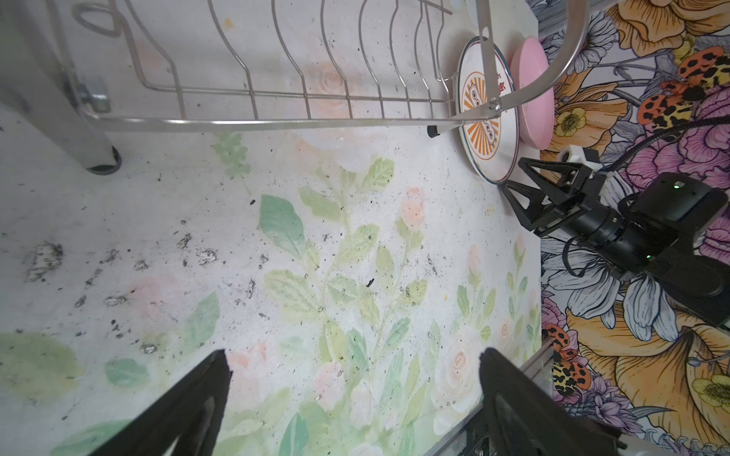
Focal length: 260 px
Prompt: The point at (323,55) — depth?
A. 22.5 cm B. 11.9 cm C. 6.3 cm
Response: A.

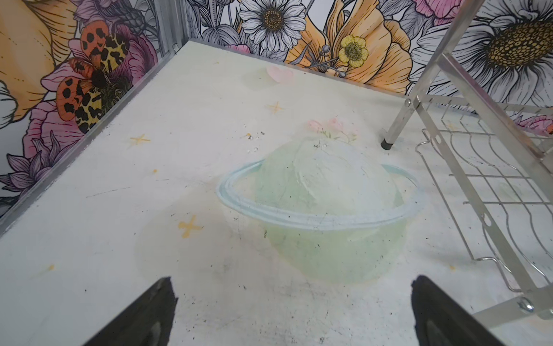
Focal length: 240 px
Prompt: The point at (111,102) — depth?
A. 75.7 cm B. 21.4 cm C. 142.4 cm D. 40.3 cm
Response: D.

